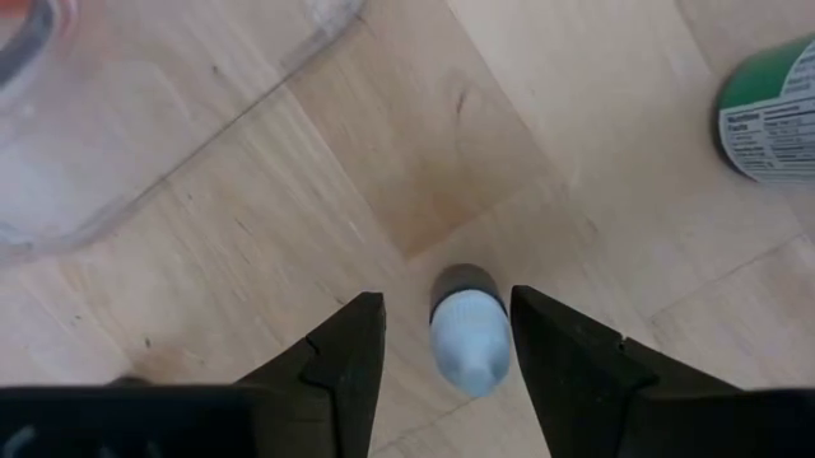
Operator question: how far should I jog the arm left/right and up/down to center on the green-labelled bottle near [771, 108]?
(A) right by 65 millimeters and up by 50 millimeters
(B) left by 65 millimeters and down by 50 millimeters
(C) right by 65 millimeters and down by 50 millimeters
(D) left by 65 millimeters and up by 50 millimeters
Answer: A
How distant is the dark-bodied bottle near [469, 335] from the gripper fingertips?
(A) 30 millimeters
(B) 14 millimeters
Answer: A
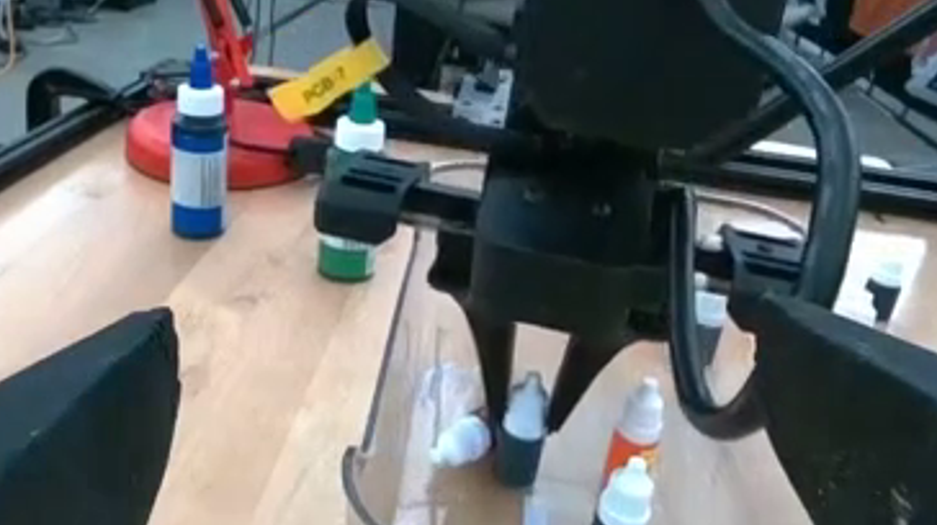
Operator question: how far should I jog the arm left/right and up/down to center on the tray near [402, 477]?
(A) left by 3 millimeters and up by 176 millimeters
(B) left by 3 millimeters and down by 176 millimeters
Answer: B
How distant is the bottle near [523, 433] from the gripper fingertips?
(A) 164 millimeters
(B) 236 millimeters
Answer: B
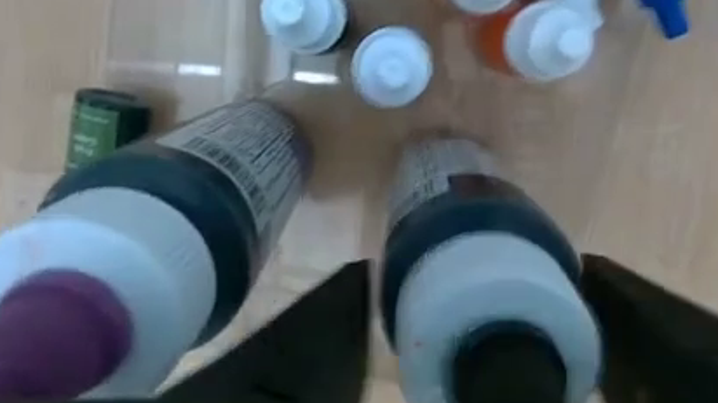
How distant is the purple-tipped bottle near [47, 325] from the gripper fingertips?
(A) 69 millimeters
(B) 49 millimeters
(C) 35 millimeters
(D) 24 millimeters
Answer: A
